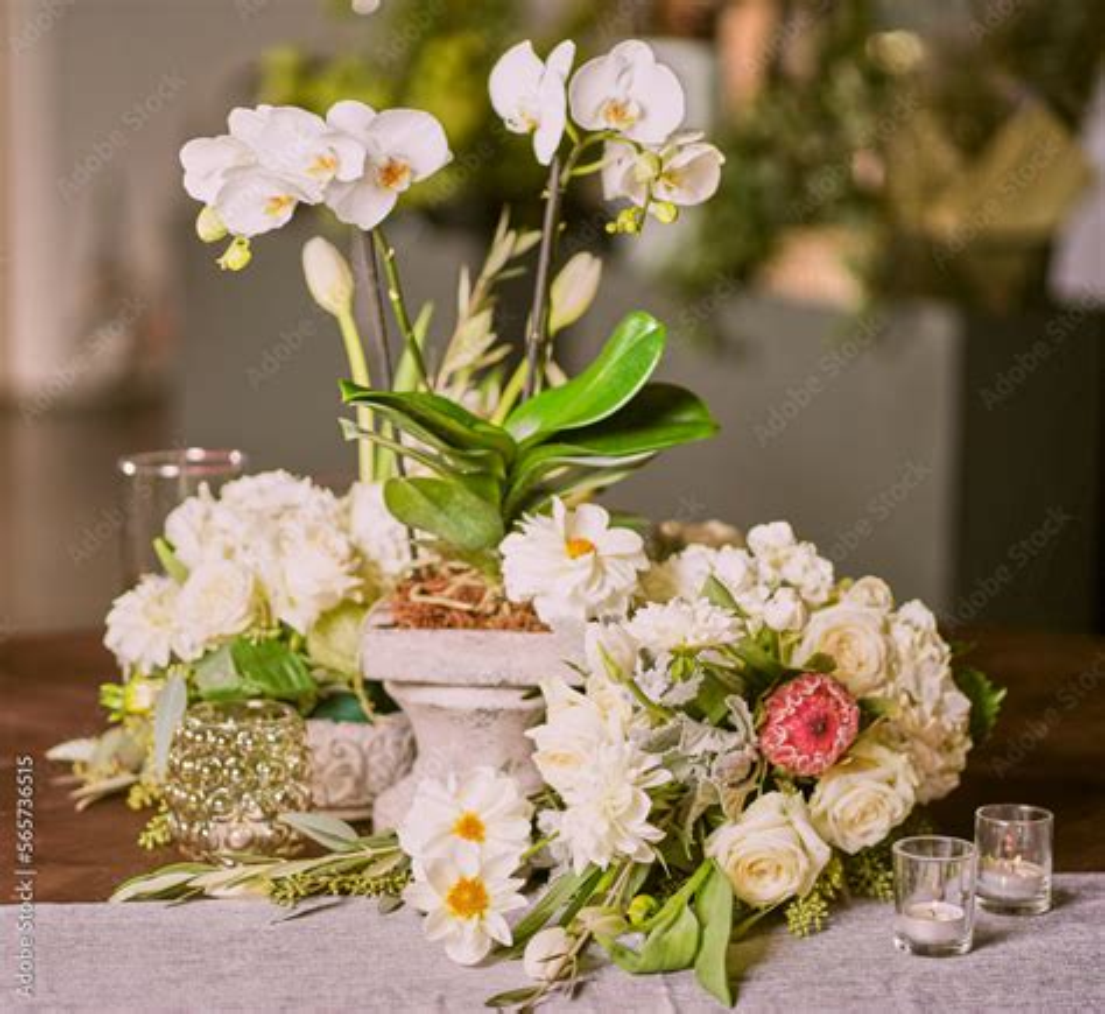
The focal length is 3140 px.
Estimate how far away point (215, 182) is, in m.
2.176
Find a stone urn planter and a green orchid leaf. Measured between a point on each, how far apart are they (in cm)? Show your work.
Stone urn planter: pixel (465, 698), depth ≈ 220.9 cm
Green orchid leaf: pixel (618, 437), depth ≈ 224.2 cm
Difference across the image ≈ 21.5 cm
Depth difference = 224.2 − 220.9 = 3.3 cm
Distance = √(difference across the image² + depth difference²) = √(21.5² + 3.3²) = 21.8 cm
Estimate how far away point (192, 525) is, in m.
2.417
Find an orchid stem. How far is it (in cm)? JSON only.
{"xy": [542, 283], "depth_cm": 229.8}
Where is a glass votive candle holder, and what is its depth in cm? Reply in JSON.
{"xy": [236, 779], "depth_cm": 223.0}
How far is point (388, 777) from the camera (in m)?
2.349
